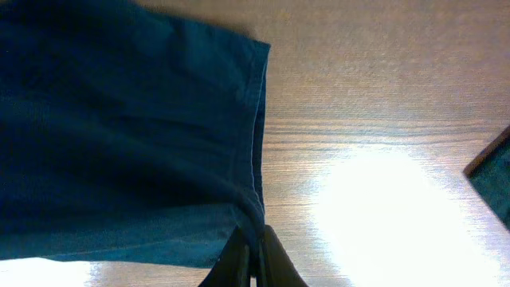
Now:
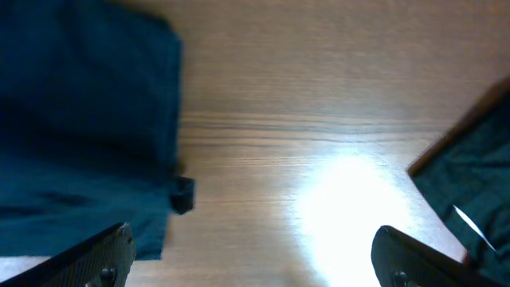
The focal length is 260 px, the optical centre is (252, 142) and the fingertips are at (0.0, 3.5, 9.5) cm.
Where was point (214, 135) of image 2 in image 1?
[278, 141]
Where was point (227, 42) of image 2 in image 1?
[293, 55]
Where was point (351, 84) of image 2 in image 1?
[404, 89]
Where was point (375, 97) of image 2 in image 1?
[428, 100]
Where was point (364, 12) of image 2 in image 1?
[414, 23]
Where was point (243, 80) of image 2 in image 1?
[306, 89]
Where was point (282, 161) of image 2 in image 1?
[341, 164]
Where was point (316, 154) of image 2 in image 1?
[373, 156]
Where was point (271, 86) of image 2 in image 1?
[330, 93]
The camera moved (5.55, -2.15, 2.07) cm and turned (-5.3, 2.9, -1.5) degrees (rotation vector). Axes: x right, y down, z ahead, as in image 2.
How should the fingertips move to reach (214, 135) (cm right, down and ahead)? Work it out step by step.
In image 1: (278, 141)
Lens distortion: small
Without the rotation = (278, 141) rotated by (5.3, -2.9, 1.5) degrees = (265, 117)
Disparity in x = 265 - 214 = 51 px
Pixels from centre = 265 - 252 = 13 px
Depth = (focal length × move right - pixels from centre × move ahead) / disparity = (260 × 5.55 - 13 × 2.07) / 51 = (1443 - 26.91) / 51 = 1416.09 / 51 = 27.8 cm
Right of the camera = (x - centre x) × depth / focal length = (214 - 252) × 27.8 / 260 = -4.1 cm
Down from the camera = (y - centre y) × depth / focal length = (135 - 142) × 27.8 / 260 = -0.7 cm
From the fingertips = (right, down, depth) - fingertips = (-4.1, -0.7, 27.8) - (0.0, 3.5, 9.5) = (-4.1, -4.2, 18.3) cm
Would the fingertips close on that exact spot? no
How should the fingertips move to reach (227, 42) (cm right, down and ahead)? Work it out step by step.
In image 1: (293, 55)
Lens distortion: small
Without the rotation = (293, 55) rotated by (5.3, -2.9, 1.5) degrees = (283, 29)
Disparity in x = 283 - 227 = 56 px
Pixels from centre = 283 - 252 = 31 px
Depth = (focal length × move right - pixels from centre × move ahead) / disparity = (260 × 5.55 - 31 × 2.07) / 56 = (1443 - 64.17) / 56 = 1378.83 / 56 = 24.6 cm
Right of the camera = (x - centre x) × depth / focal length = (227 - 252) × 24.6 / 260 = -2.4 cm
Down from the camera = (y - centre y) × depth / focal length = (42 - 142) × 24.6 / 260 = -9.5 cm
From the fingertips = (right, down, depth) - fingertips = (-2.4, -9.5, 24.6) - (0.0, 3.5, 9.5) = (-2.4, -13.0, 15.1) cm
Would the fingertips close on that exact spot? no
